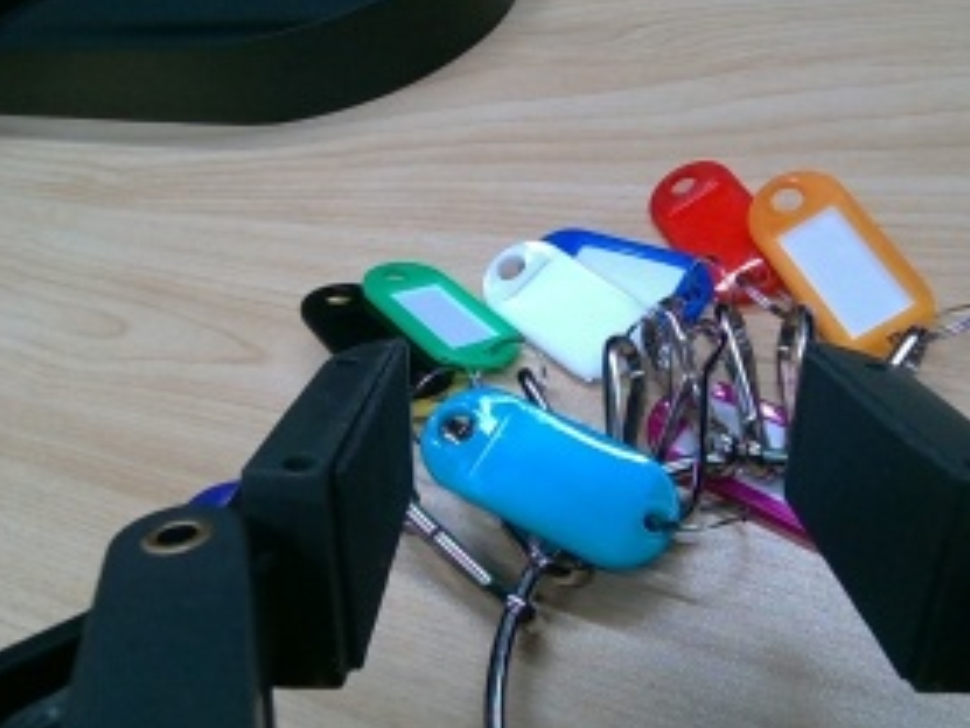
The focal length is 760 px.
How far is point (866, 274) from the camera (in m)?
0.16
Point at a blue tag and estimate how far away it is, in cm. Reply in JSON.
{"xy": [530, 467], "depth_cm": 13.2}
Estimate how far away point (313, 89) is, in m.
0.25
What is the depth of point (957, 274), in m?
0.16
